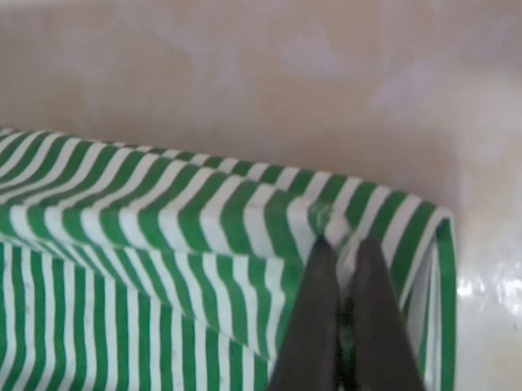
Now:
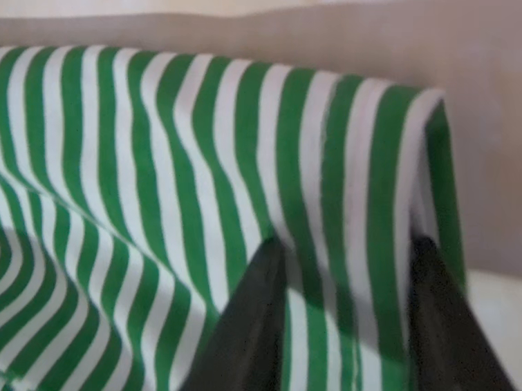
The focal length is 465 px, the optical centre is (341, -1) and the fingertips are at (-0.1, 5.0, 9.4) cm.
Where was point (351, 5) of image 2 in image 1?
[384, 114]
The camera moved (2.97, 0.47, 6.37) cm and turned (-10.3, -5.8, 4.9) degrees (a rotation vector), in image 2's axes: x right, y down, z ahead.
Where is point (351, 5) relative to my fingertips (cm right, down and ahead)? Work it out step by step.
Same point in image 1: (384, 114)
Lens distortion: small
Without the rotation = (384, 114) rotated by (10.3, 5.8, -4.9) degrees = (436, 23)
Parallax in x = 436 − 351 = 85 px
Pixels from centre = 436 − 341 = 95 px
Depth = (focal length × move right − pixels from centre × move ahead) ÷ parallax = (465 × 2.97 − 95 × 6.37) ÷ 85 = (1381.05 − 605.15) ÷ 85 = 775.9 ÷ 85 = 9.1 cm
Right of the camera = (x − centre x) × depth ÷ focal length = (351 − 341) × 9.1 ÷ 465 = 0.2 cm
Down from the camera = (y − centre y) × depth ÷ focal length = (5 − (-1)) × 9.1 ÷ 465 = 0.1 cm
Offset = (right, down, depth) − fingertips = (0.2, 0.1, 9.1) − (-0.1, 5.0, 9.4) = (0.3, -4.9, -0.3) cm
Between the fingers? no
